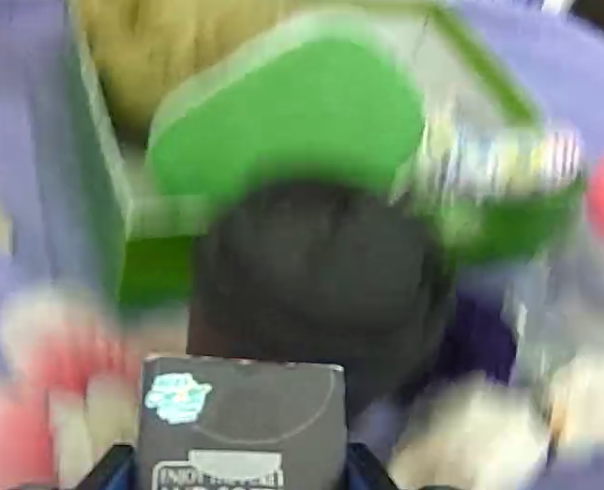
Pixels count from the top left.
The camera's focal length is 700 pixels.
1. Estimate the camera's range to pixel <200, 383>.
0.137 m
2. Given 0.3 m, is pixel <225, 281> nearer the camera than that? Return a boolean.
true
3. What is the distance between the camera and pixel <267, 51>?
0.337 m
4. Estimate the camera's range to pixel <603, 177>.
0.313 m
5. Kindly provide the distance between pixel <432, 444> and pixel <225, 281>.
0.109 m
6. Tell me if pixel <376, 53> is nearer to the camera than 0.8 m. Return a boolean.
true
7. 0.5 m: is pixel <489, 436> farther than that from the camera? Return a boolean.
false
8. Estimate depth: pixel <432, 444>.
0.256 m
